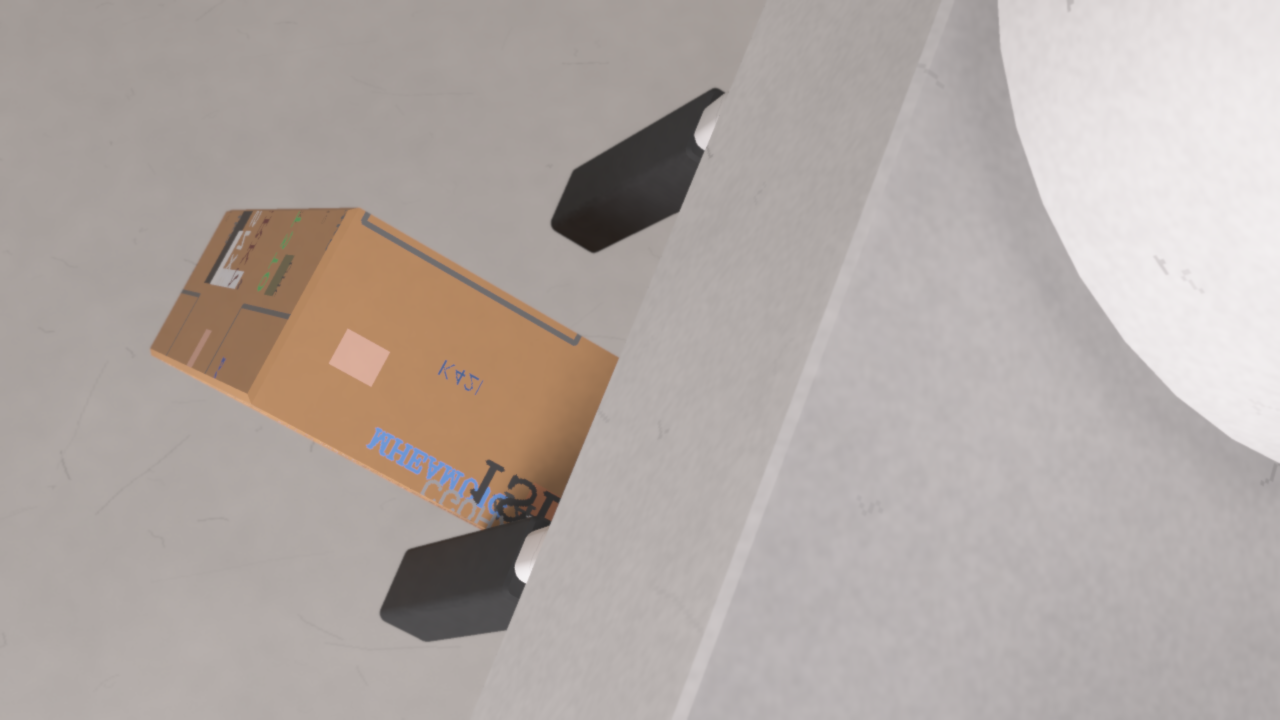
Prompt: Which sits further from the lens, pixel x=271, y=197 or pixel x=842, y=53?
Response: pixel x=271, y=197

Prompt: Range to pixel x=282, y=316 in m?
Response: roughly 0.235 metres

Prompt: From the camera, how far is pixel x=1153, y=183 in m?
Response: roughly 0.122 metres

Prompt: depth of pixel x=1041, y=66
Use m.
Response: roughly 0.128 metres

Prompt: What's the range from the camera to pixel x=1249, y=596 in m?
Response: roughly 0.137 metres

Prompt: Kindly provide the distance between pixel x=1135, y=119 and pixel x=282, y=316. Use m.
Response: roughly 0.133 metres

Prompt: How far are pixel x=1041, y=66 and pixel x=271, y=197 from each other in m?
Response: roughly 0.759 metres

